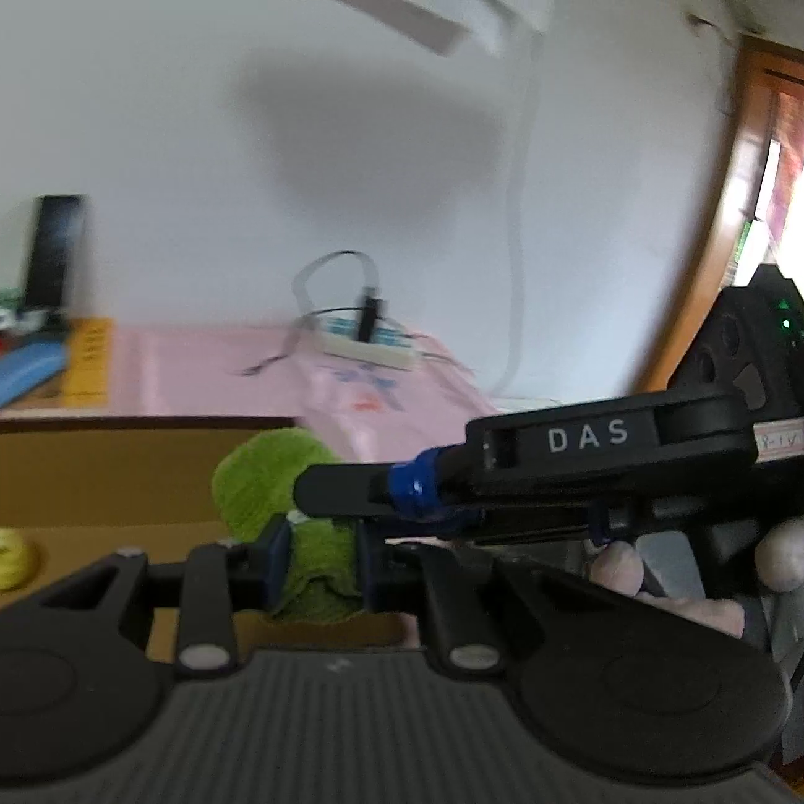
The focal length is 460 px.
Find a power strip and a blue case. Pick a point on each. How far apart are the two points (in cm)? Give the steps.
Power strip: pixel (390, 347), depth ~ 72.8 cm
Blue case: pixel (12, 375), depth ~ 41.9 cm
Offset in the image plane ~ 45.1 cm
Depth offset = 72.8 - 41.9 = 30.9 cm
Total distance = sqrt(offset in the image plane**2 + depth offset**2) = sqrt(45.1**2 + 30.9**2) = 54.7 cm
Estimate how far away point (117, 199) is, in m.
0.55
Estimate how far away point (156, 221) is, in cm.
58.8
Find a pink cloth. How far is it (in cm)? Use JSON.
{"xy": [370, 411], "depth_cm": 61.1}
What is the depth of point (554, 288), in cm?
97.2
